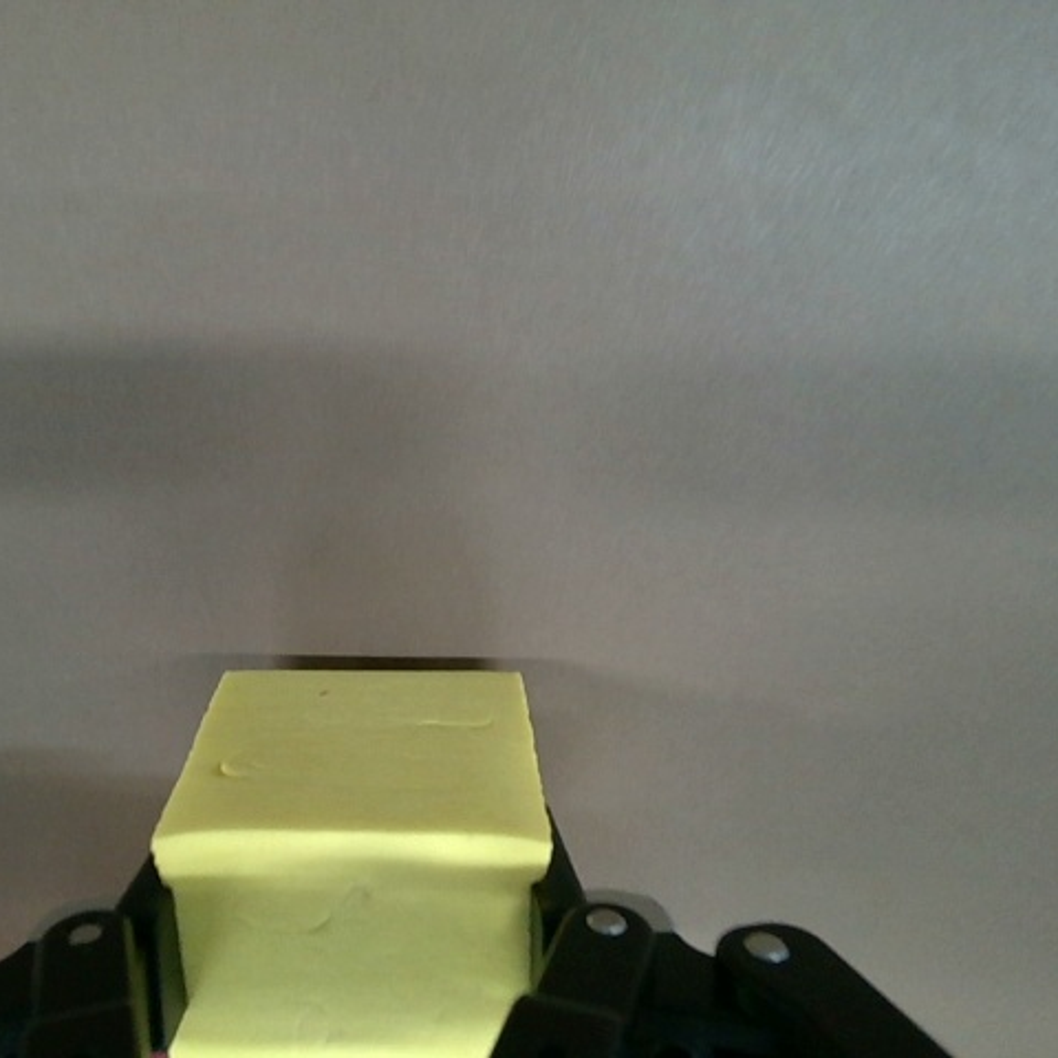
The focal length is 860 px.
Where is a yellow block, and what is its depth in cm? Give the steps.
Location: (353, 836)
Edge pixels: (157, 865), (545, 865)
Size in pixels = 545 - 157 = 388 px
Real size: about 5.7 cm
Distance = focal length * real size / size in pixels = 860 * 5.7 / 388 = 12.6 cm
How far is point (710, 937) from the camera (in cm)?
21.1
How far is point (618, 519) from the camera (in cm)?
18.3
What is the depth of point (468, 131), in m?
0.163
